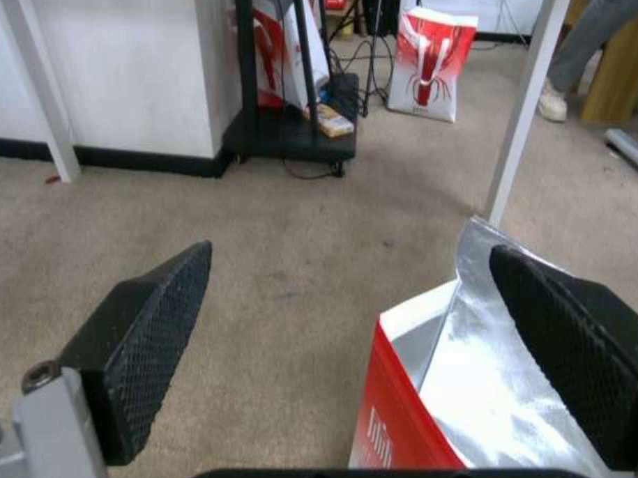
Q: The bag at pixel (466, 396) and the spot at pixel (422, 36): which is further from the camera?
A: The spot at pixel (422, 36)
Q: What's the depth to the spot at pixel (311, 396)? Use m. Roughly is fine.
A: Approx. 0.56 metres
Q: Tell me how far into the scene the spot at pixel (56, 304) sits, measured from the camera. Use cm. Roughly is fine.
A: Approx. 68 centimetres
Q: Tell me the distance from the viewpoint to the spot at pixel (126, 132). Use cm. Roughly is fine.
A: Approx. 101 centimetres
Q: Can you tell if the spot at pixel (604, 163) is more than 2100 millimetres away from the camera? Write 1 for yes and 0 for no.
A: 0
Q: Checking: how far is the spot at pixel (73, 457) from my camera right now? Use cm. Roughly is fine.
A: Approx. 6 centimetres
